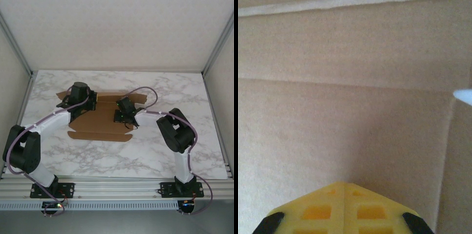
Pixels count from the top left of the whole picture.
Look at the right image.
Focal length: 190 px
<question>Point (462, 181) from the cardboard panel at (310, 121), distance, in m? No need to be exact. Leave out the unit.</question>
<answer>0.08</answer>
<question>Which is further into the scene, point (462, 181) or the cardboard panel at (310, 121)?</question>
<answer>cardboard panel at (310, 121)</answer>
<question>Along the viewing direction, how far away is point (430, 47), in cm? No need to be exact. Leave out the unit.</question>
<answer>9</answer>
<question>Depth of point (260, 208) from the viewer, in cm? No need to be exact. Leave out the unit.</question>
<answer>11</answer>
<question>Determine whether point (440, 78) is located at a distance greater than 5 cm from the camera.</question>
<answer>yes</answer>
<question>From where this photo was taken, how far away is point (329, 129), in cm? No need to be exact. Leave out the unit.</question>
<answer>11</answer>
